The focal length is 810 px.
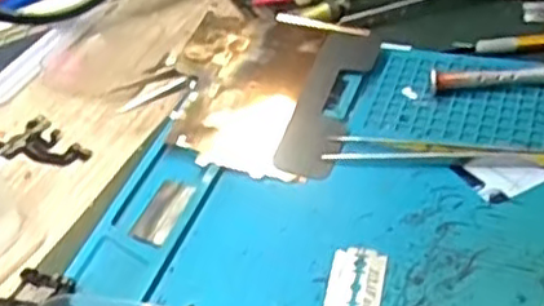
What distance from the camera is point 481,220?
351 millimetres

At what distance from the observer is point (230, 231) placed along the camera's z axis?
361mm

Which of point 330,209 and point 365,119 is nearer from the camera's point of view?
point 330,209

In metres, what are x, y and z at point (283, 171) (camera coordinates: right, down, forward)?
(0.006, 0.009, 0.388)

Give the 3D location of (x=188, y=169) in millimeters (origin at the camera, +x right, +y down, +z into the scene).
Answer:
(-41, 8, 394)

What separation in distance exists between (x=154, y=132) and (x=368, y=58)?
0.123 meters

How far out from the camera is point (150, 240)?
36.3 cm

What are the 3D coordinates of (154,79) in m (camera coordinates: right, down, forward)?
(-0.064, -0.040, 0.446)

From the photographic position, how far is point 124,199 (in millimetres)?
385

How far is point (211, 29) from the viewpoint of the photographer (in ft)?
1.506

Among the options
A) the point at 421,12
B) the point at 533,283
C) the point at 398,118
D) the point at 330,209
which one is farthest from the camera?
the point at 421,12

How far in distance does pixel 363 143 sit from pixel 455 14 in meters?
0.126

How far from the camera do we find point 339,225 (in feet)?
1.177

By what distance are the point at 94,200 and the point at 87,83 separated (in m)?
0.105

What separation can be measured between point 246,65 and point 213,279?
0.143 metres

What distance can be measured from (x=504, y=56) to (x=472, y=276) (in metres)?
0.151

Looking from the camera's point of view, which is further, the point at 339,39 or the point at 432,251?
the point at 339,39

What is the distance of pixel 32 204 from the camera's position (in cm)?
39.7

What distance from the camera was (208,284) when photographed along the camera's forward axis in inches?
13.35

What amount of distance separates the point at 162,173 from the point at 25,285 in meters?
0.084

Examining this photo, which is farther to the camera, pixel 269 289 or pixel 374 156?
pixel 374 156

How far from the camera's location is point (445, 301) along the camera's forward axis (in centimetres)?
32.3

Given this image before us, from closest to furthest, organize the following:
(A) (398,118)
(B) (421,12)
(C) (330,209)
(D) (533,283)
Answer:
1. (D) (533,283)
2. (C) (330,209)
3. (A) (398,118)
4. (B) (421,12)
